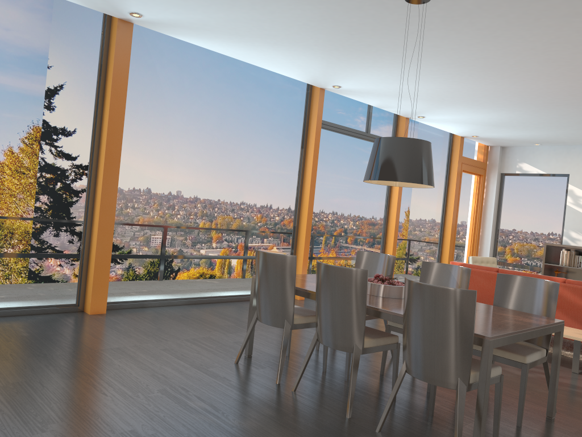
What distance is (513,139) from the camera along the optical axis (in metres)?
10.0

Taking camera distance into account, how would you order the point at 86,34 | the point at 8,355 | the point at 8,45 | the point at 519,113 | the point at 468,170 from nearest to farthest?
1. the point at 8,355
2. the point at 8,45
3. the point at 86,34
4. the point at 519,113
5. the point at 468,170

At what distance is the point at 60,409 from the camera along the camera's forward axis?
2.98 metres

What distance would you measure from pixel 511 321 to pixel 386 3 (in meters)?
2.76

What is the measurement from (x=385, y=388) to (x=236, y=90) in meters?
4.29

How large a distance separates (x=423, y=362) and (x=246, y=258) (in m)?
4.26

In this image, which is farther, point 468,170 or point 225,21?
point 468,170

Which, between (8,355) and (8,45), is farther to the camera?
(8,45)

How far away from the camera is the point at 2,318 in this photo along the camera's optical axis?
4841mm

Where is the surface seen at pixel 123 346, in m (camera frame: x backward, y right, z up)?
(-4.34, -1.45, -1.14)

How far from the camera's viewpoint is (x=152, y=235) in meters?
5.98

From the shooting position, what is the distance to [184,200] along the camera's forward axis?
6243mm

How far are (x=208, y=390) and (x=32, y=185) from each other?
294cm

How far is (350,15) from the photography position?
4.64 m

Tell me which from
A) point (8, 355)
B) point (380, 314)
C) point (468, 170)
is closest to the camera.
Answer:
point (380, 314)

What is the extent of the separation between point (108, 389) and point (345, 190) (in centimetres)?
556

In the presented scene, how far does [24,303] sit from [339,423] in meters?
3.57

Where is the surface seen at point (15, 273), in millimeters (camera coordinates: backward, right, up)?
(-5002, -2733, -588)

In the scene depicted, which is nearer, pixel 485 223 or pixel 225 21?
pixel 225 21

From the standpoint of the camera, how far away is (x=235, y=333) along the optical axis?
515 centimetres

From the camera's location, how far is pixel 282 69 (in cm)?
664

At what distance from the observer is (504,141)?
10435 millimetres

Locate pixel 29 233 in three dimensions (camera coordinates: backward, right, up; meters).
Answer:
(-5.06, -2.63, -0.19)
